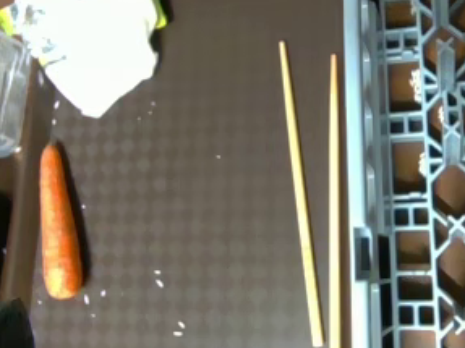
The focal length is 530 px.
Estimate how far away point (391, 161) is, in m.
0.381
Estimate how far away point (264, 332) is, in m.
0.390
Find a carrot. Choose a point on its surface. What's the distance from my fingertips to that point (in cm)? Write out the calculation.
Where the fingertips would meet: at (311, 342), depth ≈ 9.5 cm
Carrot: at (63, 272), depth ≈ 42.1 cm
Forward = object depth - fingertip depth = 42.1 - 9.5 = 32.6 cm
Right of the fingertips ≈ -20.0 cm
Down from the fingertips ≈ 6.4 cm
Total distance = √(forward² + right² + down²) = √(32.6² + (-20.0)² + 6.4²) = 38.8 cm
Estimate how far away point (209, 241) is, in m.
0.416
